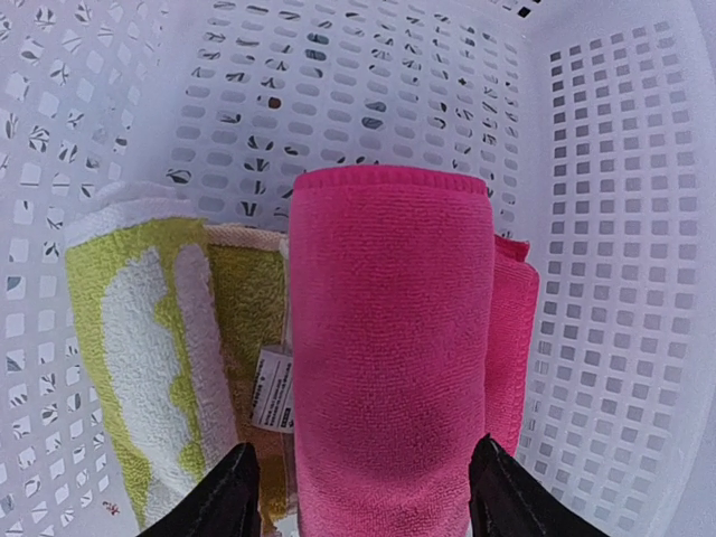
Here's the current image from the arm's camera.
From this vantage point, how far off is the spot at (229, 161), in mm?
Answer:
147 mm
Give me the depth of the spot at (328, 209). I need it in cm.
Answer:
9.9 cm
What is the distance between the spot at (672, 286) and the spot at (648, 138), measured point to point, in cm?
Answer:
6.9 cm
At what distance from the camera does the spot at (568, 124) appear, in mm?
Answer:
175 mm
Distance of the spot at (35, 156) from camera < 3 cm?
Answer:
No
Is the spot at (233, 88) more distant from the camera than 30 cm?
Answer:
No
